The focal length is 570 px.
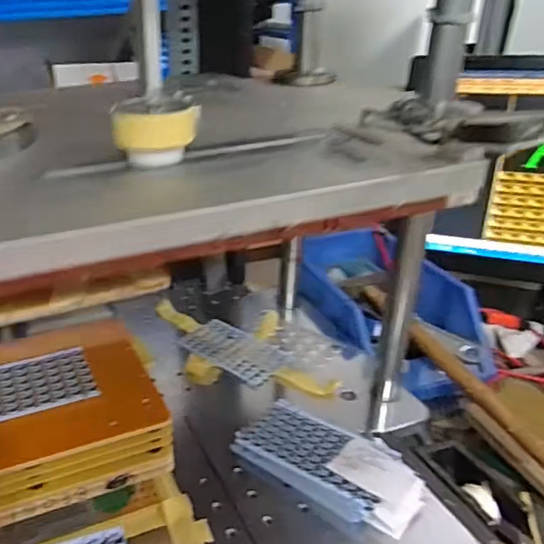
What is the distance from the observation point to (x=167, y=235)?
27.9cm

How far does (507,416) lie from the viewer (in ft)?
1.887

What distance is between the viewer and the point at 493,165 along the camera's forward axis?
0.794 meters

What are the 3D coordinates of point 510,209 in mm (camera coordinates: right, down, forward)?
(290, -79, 800)

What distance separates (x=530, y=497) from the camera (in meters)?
0.568

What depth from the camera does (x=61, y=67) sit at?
5.022ft

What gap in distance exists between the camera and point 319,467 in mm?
465

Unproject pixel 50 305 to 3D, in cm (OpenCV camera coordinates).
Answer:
(-13.0, 1.9, 31.2)

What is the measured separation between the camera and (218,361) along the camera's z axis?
23.78 inches

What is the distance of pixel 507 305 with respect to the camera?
933mm

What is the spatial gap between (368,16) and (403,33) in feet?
0.118

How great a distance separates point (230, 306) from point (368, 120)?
374mm

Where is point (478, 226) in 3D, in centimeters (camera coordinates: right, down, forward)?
(25.8, -6.0, 81.8)

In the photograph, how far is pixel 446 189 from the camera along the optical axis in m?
0.352

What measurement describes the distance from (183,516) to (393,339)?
0.243 metres
